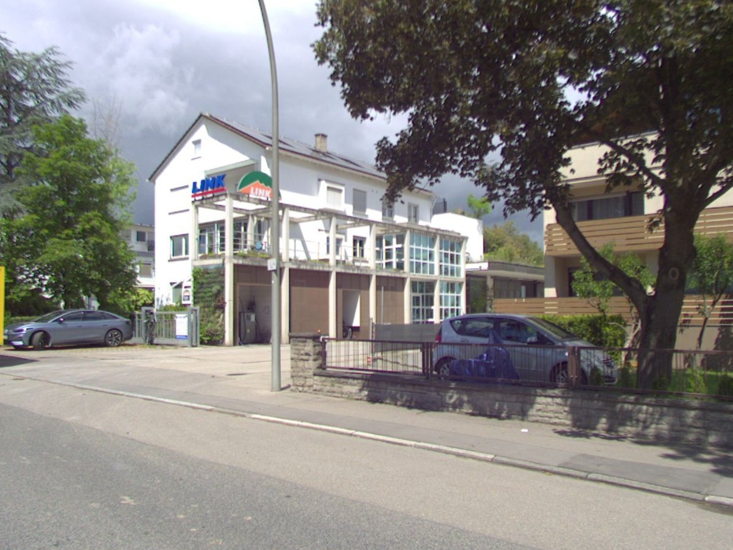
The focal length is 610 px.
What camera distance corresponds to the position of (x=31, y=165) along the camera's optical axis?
2588 cm

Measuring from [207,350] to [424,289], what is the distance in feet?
58.7

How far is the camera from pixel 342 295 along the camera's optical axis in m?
33.7

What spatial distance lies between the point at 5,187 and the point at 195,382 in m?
19.2

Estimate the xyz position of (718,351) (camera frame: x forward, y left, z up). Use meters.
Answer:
(7.15, -4.06, -0.86)

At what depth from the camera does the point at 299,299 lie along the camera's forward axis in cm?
2939

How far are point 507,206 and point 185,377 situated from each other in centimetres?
941

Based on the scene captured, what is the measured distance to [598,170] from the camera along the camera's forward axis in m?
9.10

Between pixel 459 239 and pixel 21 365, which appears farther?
pixel 459 239

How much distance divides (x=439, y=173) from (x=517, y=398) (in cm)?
461

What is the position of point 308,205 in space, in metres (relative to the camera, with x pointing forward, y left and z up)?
(33.81, 3.21, 3.74)

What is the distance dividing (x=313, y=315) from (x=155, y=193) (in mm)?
14512

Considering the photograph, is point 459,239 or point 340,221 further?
point 459,239

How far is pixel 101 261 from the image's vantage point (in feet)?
90.7

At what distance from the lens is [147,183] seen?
37642 millimetres

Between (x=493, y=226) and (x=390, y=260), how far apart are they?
40.6ft

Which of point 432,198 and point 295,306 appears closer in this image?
point 295,306

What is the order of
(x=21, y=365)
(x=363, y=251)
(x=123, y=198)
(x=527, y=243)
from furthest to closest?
(x=527, y=243)
(x=363, y=251)
(x=123, y=198)
(x=21, y=365)

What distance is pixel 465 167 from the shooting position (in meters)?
11.5

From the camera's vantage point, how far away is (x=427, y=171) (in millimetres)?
10601

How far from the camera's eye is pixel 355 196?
37.2 m

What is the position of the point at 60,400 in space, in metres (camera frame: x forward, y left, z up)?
(10.65, 5.50, -2.19)

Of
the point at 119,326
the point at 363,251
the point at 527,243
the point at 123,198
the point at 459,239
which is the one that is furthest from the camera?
the point at 527,243
